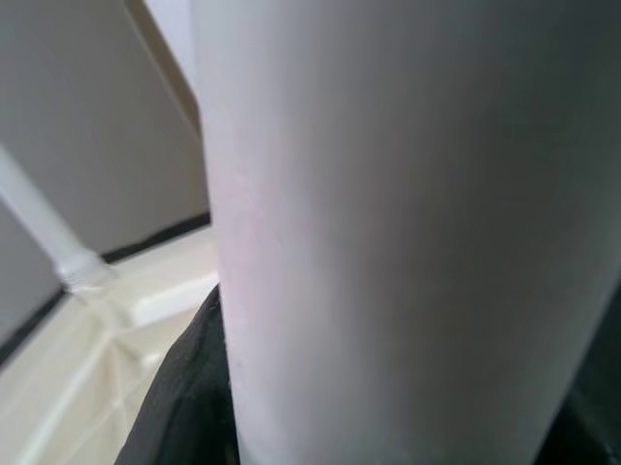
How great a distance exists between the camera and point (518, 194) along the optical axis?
0.045 m

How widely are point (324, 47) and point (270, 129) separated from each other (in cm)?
1.2

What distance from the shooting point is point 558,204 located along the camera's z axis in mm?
46

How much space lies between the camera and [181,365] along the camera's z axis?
6.6cm

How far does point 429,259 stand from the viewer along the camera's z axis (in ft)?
0.158

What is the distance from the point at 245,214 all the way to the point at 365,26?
0.093 ft

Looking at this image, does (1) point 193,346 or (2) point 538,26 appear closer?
(2) point 538,26

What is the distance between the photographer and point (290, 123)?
4.8 centimetres

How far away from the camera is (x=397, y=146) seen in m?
0.045

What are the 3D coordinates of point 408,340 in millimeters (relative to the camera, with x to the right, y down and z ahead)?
(13, 16, 53)

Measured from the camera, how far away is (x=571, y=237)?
0.156ft

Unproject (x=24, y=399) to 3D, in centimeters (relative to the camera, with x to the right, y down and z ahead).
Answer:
(-22.0, 13.7, 30.7)

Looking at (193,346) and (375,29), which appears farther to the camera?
(193,346)

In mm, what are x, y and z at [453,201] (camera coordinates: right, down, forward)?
(17, -3, 46)

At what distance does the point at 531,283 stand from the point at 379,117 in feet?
0.093

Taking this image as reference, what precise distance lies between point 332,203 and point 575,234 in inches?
1.17

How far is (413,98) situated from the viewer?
0.140 feet

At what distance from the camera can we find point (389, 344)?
0.053 meters

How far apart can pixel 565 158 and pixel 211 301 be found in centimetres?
6.4

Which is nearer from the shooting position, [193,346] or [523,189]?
[523,189]
